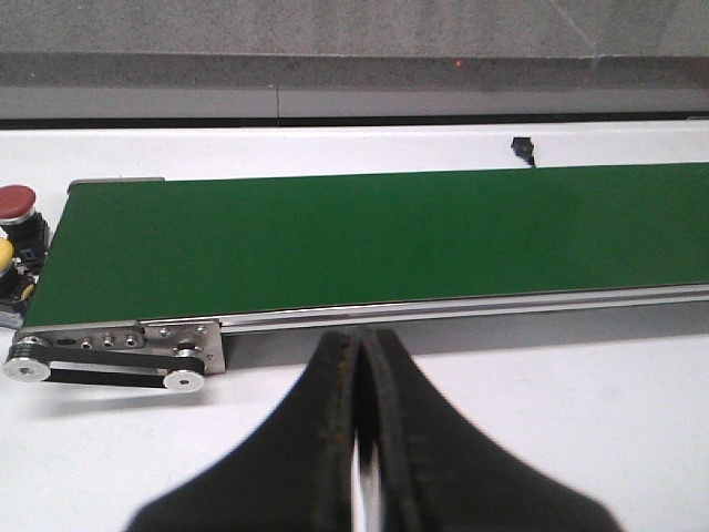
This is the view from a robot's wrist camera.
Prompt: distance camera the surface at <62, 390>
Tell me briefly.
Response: Depth: 40.5 centimetres.

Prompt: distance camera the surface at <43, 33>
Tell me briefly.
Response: Depth: 58.3 centimetres.

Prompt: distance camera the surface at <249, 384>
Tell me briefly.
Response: Depth: 41.8 centimetres.

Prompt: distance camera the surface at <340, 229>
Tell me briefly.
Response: Depth: 44.3 centimetres.

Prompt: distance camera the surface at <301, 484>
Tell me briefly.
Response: Depth: 6.3 centimetres.

